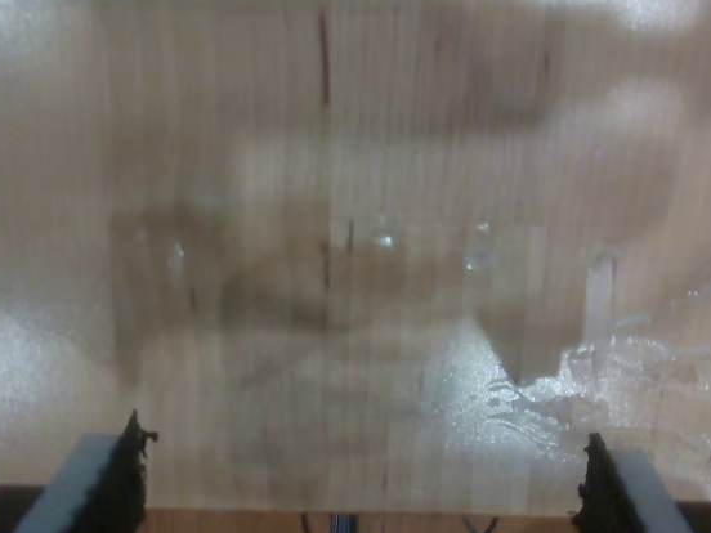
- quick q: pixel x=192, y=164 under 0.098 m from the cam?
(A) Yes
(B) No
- B
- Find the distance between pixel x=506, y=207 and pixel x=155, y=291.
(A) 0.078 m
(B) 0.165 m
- A
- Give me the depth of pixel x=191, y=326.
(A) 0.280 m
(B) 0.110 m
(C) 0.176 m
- C
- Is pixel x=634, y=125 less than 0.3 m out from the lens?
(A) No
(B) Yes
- B
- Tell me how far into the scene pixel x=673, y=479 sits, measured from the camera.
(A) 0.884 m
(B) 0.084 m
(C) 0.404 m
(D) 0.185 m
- D
